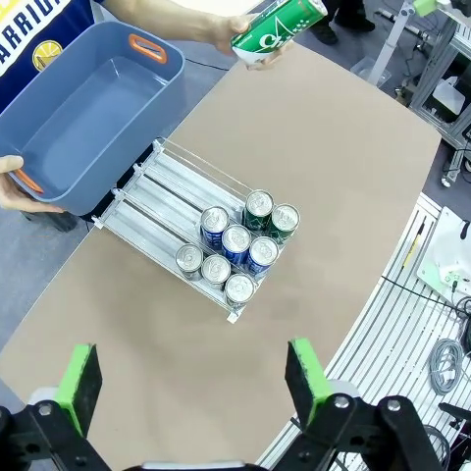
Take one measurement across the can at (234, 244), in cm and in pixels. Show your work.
True span ≈ 4.8 cm
Edges: (222, 244), (249, 244)
Span in pixels = 249 - 222 = 27 px
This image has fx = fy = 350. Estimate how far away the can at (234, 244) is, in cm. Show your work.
Distance from the camera = focal length * true span / span in pixels = 350 * 4.8 / 27 = 62.2 cm
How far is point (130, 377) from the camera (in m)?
0.695
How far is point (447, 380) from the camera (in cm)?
73.3
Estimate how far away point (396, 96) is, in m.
1.792
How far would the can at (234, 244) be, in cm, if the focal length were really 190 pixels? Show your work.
Distance from the camera = focal length * true span / span in pixels = 190 * 4.8 / 27 = 33.8 cm
